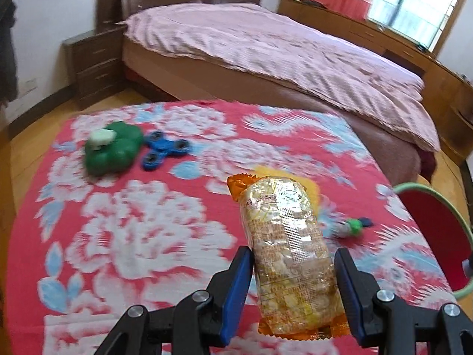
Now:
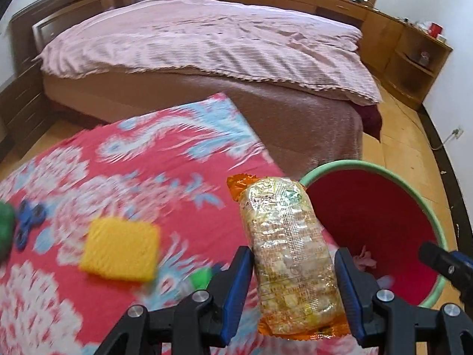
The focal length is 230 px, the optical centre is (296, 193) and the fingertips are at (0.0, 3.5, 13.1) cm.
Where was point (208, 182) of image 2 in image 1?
[342, 171]
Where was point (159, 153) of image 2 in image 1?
[302, 140]
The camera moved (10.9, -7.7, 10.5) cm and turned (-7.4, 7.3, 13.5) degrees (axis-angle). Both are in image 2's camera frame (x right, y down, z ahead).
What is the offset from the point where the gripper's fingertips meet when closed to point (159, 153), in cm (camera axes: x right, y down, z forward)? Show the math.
Same point in image 1: (302, 140)
Lens distortion: too large to triangulate
Depth ≈ 24.6 cm
Right of the camera ≈ -17.0 cm
Down from the camera ≈ -4.9 cm
From the fingertips = (right, down, depth) − fingertips = (-17.0, -4.9, 24.6) − (0.0, 3.5, 13.1) = (-17.0, -8.4, 11.5) cm
Would the fingertips close on that exact spot? no
